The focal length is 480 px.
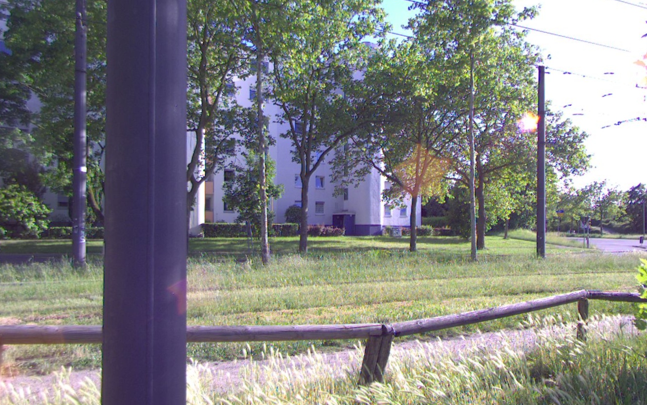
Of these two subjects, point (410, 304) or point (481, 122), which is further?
point (481, 122)

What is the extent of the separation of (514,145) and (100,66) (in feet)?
113

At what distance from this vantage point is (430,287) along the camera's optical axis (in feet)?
32.8

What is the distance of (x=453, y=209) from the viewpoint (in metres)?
48.3

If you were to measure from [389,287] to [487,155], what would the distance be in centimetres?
2698

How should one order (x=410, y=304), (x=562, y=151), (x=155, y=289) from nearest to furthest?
1. (x=410, y=304)
2. (x=155, y=289)
3. (x=562, y=151)

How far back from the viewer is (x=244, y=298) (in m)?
8.55

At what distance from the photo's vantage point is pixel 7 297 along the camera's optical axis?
28.4ft

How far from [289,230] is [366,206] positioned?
10316 mm

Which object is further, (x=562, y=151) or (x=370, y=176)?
(x=370, y=176)

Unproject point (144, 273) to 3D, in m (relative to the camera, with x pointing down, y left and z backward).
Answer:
(1.55, 4.04, -10.77)

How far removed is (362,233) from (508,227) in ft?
93.6

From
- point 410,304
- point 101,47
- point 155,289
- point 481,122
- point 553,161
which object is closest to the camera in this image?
point 101,47

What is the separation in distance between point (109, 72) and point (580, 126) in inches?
1384

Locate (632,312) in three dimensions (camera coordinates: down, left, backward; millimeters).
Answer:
(1034, -3014, -4529)

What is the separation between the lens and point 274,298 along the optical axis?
332 inches

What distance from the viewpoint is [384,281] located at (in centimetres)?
1136

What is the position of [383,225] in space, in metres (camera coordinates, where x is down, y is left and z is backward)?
(2.53, -6.79, -53.67)

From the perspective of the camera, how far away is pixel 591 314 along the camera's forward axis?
7.55 meters

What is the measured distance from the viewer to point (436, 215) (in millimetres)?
67335

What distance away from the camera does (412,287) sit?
32.7 ft

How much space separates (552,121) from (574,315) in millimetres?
28058

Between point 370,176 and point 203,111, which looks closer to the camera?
point 203,111
